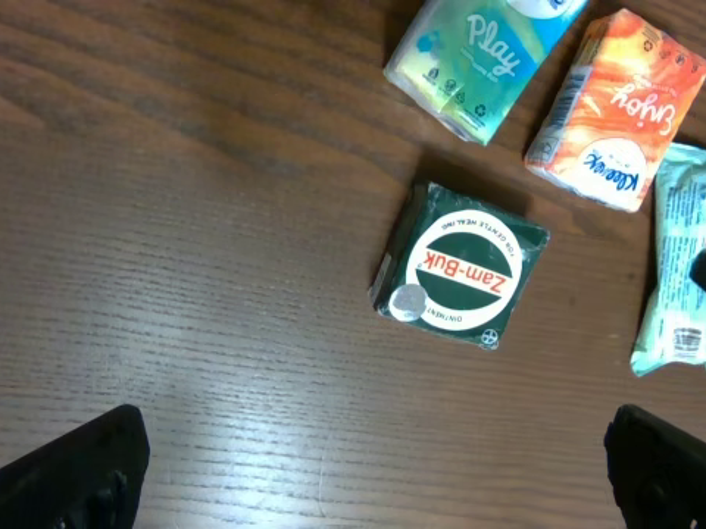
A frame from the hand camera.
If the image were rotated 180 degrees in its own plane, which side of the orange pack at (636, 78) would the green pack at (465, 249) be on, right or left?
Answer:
right
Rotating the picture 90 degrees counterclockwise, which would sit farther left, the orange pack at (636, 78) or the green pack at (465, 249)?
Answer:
the orange pack
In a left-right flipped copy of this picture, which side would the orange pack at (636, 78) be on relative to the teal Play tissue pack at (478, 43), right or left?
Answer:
left
